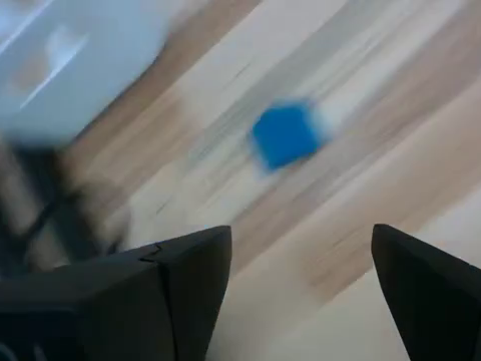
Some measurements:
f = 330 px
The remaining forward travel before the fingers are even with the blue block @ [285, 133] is 10.2 centimeters.
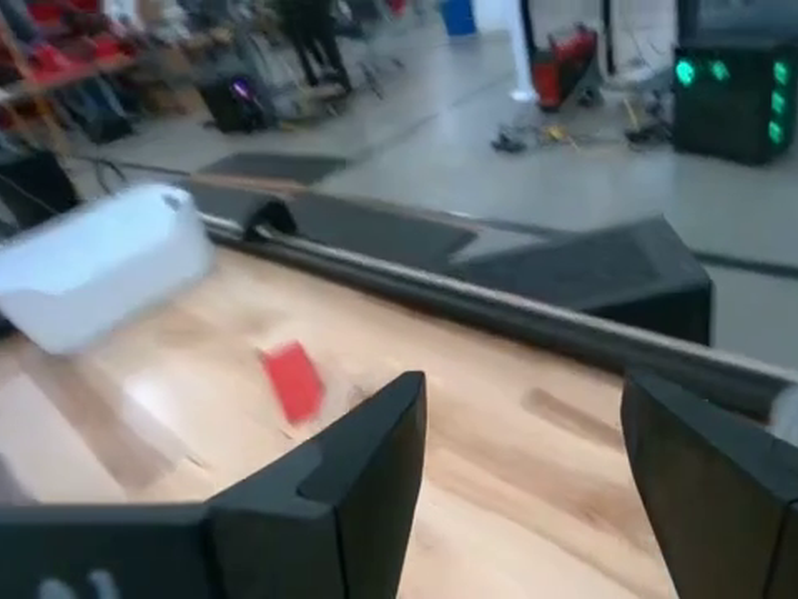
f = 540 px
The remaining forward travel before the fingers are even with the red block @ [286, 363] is 25.7 centimeters.
